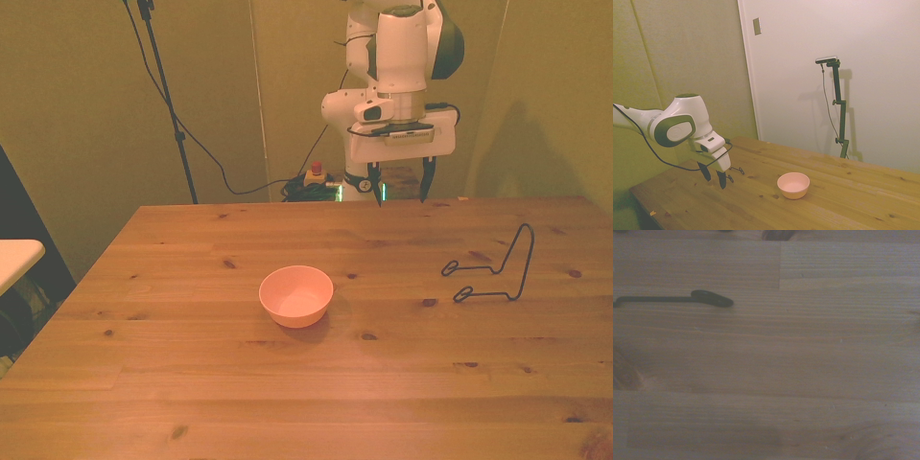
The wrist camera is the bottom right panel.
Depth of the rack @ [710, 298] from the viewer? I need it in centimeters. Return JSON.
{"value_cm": 26.2}
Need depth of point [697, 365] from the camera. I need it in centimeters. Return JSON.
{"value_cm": 25.4}
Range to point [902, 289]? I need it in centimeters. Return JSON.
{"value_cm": 25.8}
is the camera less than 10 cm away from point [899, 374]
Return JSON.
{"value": false}
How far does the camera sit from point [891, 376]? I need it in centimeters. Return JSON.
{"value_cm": 24.6}
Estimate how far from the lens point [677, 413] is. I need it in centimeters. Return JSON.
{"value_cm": 24.8}
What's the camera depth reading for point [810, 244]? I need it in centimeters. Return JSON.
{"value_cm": 26.7}
